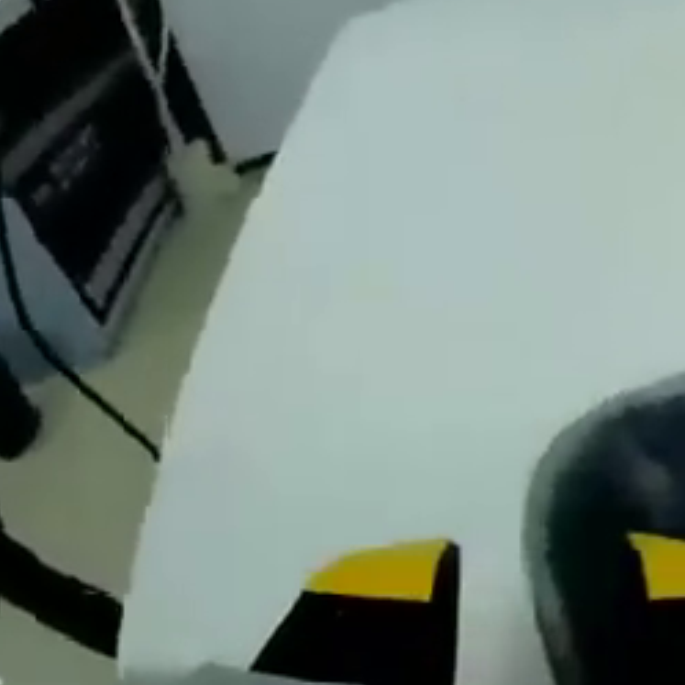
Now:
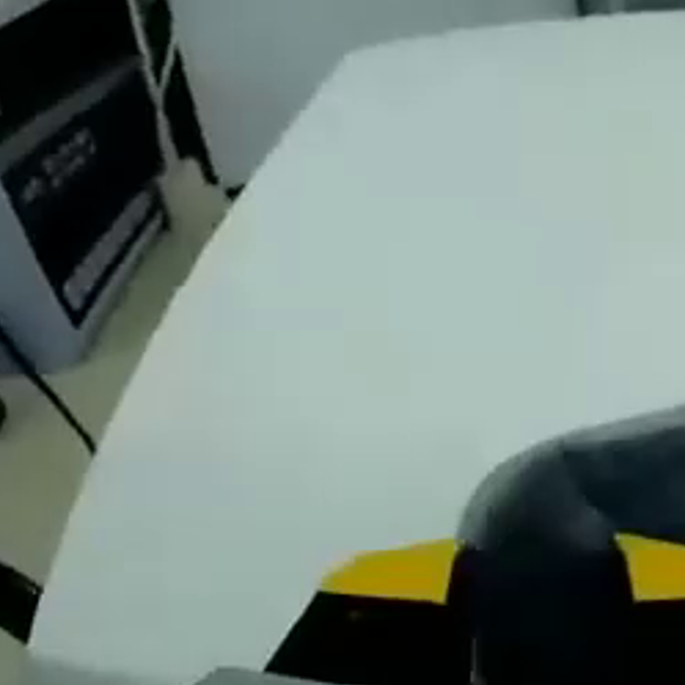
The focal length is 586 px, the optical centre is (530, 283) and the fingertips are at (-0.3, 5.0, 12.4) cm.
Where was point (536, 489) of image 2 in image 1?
[605, 455]
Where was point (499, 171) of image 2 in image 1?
[521, 130]
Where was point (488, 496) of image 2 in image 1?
[554, 460]
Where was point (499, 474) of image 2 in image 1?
[563, 438]
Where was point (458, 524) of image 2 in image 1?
[528, 492]
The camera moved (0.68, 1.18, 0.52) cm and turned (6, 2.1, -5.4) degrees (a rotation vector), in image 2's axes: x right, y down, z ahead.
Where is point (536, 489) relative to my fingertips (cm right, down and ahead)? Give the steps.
Same point in image 1: (605, 455)
Lens distortion: small
Corrected for the turn = (605, 455) rotated by (-6, -2.1, 5.4) degrees = (566, 529)
Disparity in y = 529 - 489 = 40 px
Pixels from centre = 529 - 283 = 246 px
Depth = (focal length * move down - pixels from centre * move ahead) / disparity = (586 * 1.18 - 246 * 0.52) / 40 = (691.48 - 127.92) / 40 = 563.56 / 40 = 14.1 cm
Right of the camera ≈ 0.1 cm
Down from the camera ≈ 5.2 cm
From the fingertips = (right, down, depth) - fingertips = (0.1, 5.2, 14.1) - (-0.3, 5.0, 12.4) = (0.4, 0.2, 1.7) cm
If I closed now, would that point be between the fingertips? no
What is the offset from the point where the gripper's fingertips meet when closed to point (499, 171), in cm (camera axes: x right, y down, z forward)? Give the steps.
Same point in image 1: (521, 130)
Lens distortion: too large to triangulate
Estimated depth ≈ 34.8 cm
Right of the camera = (x - centre x) * depth / focal length = (499 - 530) * 34.8 / 586 = -1.8 cm
Down from the camera = (y - centre y) * depth / focal length = (171 - 283) * 34.8 / 586 = -6.7 cm
From the fingertips = (right, down, depth) - fingertips = (-1.8, -6.7, 34.8) - (-0.3, 5.0, 12.4) = (-1.5, -11.7, 22.4) cm
If I closed now, would that point be between the fingertips? no
